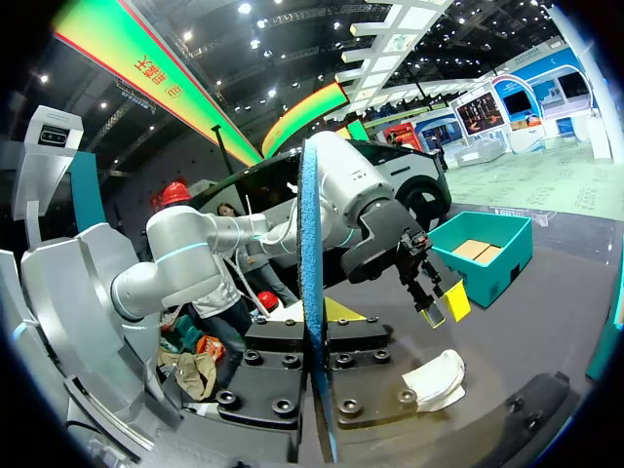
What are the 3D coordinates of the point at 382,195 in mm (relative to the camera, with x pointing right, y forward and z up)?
(94, 284, 42)

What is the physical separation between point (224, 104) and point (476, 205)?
23.448 ft

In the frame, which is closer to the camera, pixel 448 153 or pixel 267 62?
pixel 267 62

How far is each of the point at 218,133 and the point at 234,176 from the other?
4459mm

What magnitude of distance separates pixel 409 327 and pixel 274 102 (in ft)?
24.484

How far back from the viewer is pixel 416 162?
8.954 ft

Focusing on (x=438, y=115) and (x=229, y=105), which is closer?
(x=229, y=105)

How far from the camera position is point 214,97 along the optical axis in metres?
4.855

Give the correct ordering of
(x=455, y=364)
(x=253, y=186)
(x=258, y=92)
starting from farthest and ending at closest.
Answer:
(x=258, y=92) → (x=253, y=186) → (x=455, y=364)

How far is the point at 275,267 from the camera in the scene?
273.5 cm

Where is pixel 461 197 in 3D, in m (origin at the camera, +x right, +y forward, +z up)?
(2.942, 3.435, 0.558)

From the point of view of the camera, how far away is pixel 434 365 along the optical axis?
0.880 feet

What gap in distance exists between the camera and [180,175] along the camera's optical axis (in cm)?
579.4

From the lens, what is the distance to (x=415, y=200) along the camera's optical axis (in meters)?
2.783

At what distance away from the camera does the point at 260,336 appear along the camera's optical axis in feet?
0.252

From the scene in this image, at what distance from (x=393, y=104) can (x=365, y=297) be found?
8.194 meters

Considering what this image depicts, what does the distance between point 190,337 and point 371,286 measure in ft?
8.635

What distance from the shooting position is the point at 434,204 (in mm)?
2841

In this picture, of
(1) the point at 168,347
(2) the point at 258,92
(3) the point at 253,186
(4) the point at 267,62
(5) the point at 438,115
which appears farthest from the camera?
(5) the point at 438,115

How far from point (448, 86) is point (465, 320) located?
9.536 meters

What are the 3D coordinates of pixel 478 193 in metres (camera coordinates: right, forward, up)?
(3.181, 3.136, 0.618)

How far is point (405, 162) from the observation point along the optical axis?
2702 mm

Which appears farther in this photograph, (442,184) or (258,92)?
(258,92)
